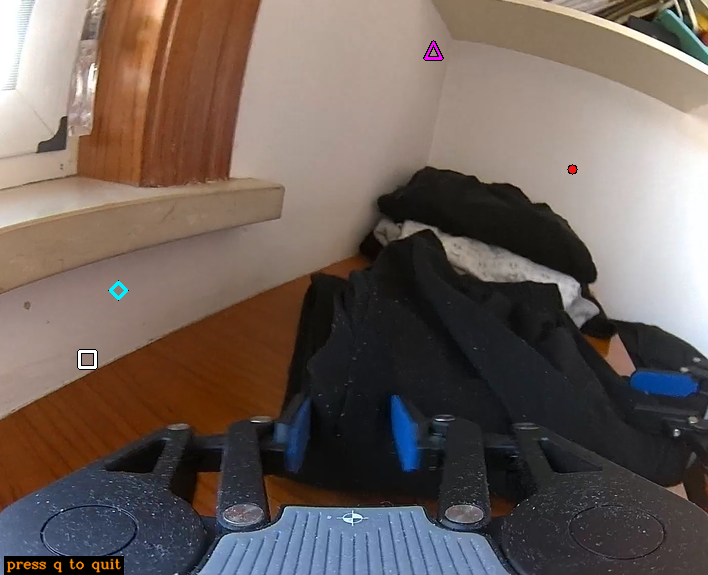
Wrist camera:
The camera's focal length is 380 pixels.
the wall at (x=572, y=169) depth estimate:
63.5 centimeters
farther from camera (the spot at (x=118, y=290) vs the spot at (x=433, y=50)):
the spot at (x=433, y=50)
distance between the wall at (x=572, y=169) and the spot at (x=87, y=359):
79.7 centimeters
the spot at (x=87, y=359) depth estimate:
19.2 centimeters
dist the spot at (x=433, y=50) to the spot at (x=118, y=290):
63.7 centimeters
